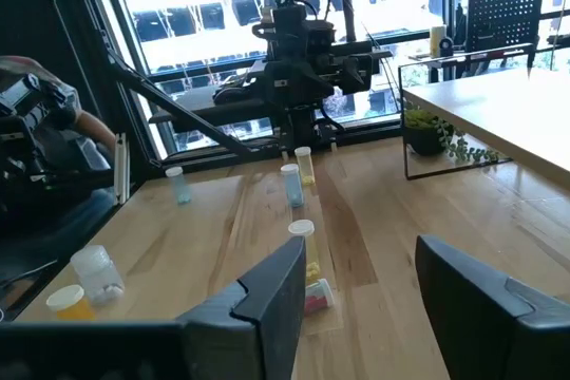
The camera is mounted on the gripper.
Where's the white cap at <68, 296> relative to the claw, left or right? left
Find how much the white cap at <68, 296> is above or below the end effector axis, per the wrist camera. [centimeters] down by 14.0
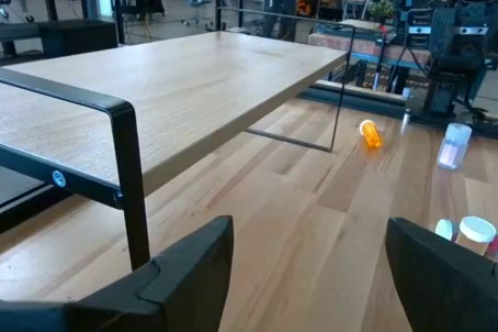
Where's the white cap at <477, 229> relative to the claw, left or right? right
